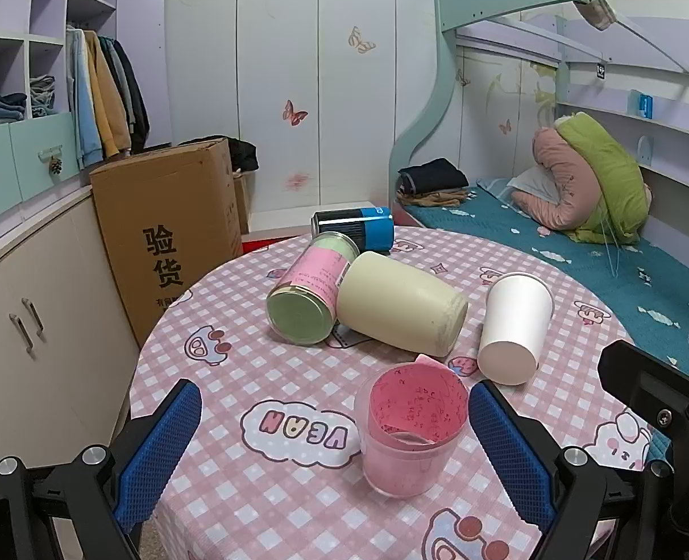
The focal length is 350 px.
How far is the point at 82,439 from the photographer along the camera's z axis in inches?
27.12

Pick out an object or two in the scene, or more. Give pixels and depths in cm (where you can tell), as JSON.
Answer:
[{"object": "blue can", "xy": [355, 229]}, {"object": "cream cup", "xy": [401, 312], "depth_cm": 29.1}, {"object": "white paper cup", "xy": [512, 327], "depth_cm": 26.1}, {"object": "pink plastic cup", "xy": [411, 430], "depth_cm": 22.9}, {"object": "pink-labelled green can", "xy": [313, 289], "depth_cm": 30.8}, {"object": "cardboard box", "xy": [170, 238], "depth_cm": 101.4}]

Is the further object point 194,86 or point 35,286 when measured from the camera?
point 194,86

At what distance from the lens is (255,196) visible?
1.710 m

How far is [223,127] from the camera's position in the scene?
1.510 meters

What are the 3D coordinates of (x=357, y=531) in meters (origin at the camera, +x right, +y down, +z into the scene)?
(0.009, 0.151, 0.171)

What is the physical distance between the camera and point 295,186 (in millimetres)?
1732

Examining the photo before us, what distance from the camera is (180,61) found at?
1297 mm

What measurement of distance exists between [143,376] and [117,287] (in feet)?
3.252

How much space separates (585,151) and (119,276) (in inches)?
77.26

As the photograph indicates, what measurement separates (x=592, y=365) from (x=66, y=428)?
1.072 meters

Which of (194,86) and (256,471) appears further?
(194,86)

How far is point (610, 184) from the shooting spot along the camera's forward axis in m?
1.154

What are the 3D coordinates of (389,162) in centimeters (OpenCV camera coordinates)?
(24.0, -62.0, 176.2)

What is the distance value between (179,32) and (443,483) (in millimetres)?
1879

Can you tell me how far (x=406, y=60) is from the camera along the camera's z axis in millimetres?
1517

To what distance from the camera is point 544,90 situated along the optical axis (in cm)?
168.0

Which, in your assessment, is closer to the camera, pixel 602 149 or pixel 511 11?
pixel 511 11
